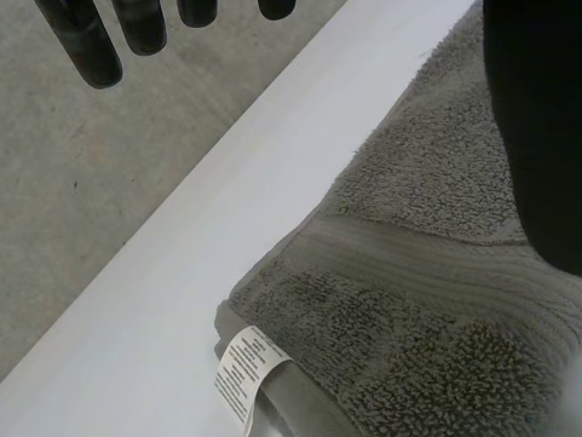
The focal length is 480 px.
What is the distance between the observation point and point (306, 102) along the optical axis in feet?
1.741

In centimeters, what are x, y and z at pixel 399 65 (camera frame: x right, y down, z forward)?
(9.8, -13.8, 42.3)

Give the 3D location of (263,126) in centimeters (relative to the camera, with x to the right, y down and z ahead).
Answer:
(-3.5, -11.5, 58.7)

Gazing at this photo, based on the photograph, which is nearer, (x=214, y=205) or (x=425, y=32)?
(x=425, y=32)

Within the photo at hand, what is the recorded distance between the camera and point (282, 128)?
52.9cm

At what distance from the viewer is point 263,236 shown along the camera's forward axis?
1.279 ft

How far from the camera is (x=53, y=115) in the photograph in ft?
1.917

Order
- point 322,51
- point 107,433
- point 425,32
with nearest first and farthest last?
point 107,433, point 425,32, point 322,51

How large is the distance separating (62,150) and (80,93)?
0.248 ft

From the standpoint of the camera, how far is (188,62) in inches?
25.51

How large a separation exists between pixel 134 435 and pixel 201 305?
0.339 ft

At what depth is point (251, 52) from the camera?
2.252 feet

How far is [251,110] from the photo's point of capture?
67.4 centimetres

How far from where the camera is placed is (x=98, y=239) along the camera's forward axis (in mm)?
632

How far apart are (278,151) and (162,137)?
234mm

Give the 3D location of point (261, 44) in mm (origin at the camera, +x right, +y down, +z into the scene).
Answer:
(-43, -257, 691)

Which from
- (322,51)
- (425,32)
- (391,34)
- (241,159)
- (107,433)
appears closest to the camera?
(107,433)

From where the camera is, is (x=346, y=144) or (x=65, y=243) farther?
(x=65, y=243)

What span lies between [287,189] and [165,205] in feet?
0.947

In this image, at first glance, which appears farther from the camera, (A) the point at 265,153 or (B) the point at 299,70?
(B) the point at 299,70

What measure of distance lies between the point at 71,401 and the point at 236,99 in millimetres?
438

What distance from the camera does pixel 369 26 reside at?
56.3 cm

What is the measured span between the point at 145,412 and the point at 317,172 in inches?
8.85
